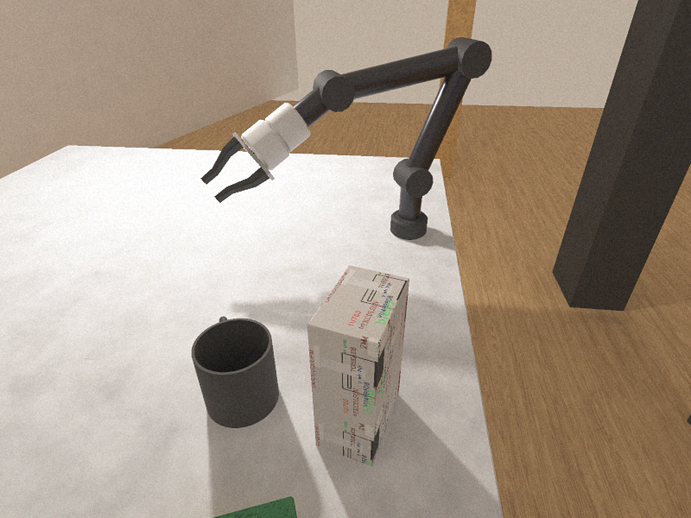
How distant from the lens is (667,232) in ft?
7.230

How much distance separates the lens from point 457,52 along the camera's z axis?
65.4 cm

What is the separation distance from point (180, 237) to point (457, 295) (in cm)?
51.3

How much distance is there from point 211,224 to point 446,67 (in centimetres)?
51.5

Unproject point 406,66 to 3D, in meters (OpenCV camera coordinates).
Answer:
(0.093, -0.293, 0.653)

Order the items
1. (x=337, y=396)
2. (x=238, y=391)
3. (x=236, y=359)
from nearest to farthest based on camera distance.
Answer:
(x=337, y=396)
(x=238, y=391)
(x=236, y=359)

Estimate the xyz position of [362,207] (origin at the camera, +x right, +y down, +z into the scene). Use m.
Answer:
(0.036, -0.109, 0.907)

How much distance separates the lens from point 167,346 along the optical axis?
56.8 cm

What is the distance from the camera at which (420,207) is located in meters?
0.779

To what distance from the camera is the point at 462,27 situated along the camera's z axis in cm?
234.4

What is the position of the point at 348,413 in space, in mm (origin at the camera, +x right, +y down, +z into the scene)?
(3, 143, 396)

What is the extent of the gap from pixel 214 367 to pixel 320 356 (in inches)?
7.52

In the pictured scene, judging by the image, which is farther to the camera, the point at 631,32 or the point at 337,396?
the point at 631,32

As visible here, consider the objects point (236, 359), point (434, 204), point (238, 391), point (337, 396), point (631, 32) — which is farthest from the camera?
point (631, 32)

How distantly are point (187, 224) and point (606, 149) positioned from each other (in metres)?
1.405

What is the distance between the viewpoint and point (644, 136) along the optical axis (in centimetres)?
132.6

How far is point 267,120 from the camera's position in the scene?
2.118ft

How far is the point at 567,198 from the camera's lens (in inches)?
100.15

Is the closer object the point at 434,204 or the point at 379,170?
the point at 434,204

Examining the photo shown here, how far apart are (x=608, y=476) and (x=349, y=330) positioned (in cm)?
116.8

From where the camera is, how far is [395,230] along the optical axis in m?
0.795

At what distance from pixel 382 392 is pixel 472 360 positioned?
197 millimetres
